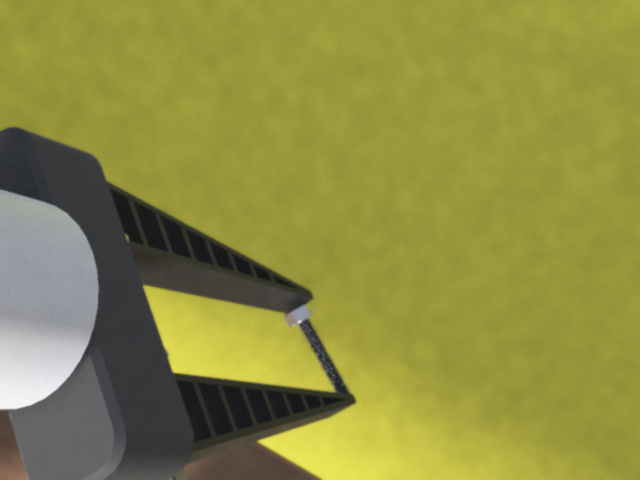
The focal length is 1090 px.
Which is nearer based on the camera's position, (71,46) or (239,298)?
(239,298)

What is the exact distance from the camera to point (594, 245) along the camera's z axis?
1616 mm

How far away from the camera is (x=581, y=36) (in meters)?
1.667

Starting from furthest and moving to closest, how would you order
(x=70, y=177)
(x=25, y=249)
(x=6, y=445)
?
(x=6, y=445), (x=70, y=177), (x=25, y=249)

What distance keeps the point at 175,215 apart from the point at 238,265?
130.1cm

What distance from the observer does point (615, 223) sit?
5.316ft

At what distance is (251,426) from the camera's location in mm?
306

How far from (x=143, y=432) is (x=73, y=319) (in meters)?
0.031

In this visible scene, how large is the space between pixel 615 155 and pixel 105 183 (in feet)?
4.727

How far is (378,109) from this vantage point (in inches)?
65.40

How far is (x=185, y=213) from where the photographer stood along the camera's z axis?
5.404ft

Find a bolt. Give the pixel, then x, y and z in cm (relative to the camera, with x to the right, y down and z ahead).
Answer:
(302, 319), at (-0.6, 2.8, 38.6)

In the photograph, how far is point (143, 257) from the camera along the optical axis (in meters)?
0.308

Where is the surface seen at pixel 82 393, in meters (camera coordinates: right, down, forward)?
(-0.054, 0.035, 0.248)

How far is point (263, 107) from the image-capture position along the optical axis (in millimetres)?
1669

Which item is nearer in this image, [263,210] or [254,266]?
[254,266]

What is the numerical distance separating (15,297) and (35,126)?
1.513m

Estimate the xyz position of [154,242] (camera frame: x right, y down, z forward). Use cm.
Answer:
(-4.9, 0.1, 32.1)
